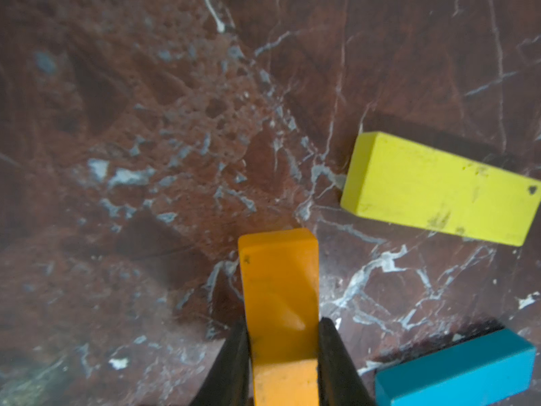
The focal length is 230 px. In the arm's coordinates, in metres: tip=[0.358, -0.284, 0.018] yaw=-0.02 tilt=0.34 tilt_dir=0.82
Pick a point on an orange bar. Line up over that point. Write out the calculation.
Orange bar: pixel (279, 288)
Where the gripper would land: (284, 330)
Gap right in the image ≈ -0.003 m
Gap up in the image ≈ 0.023 m
Image right, in the arm's axes = (cos(yaw), sin(yaw)) = (cos(-0.02), sin(-0.02)) = (1.000, -0.020)
Image up, in the arm's axes = (-sin(yaw), cos(yaw)) = (0.020, 1.000)
Move = gap right * image right + gap up * image up = -0.003 * (1.000, -0.020) + 0.023 * (0.020, 1.000) = (-0.003, 0.023) m
Target = tip + move = (0.358, -0.284) + (-0.003, 0.023) = (0.355, -0.261) m
Distance to move = sqrt((-0.003)^2 + 0.023^2) = 0.023 m
Already lined up (within 0.02 m)? 0.023 >= 0.02, so no
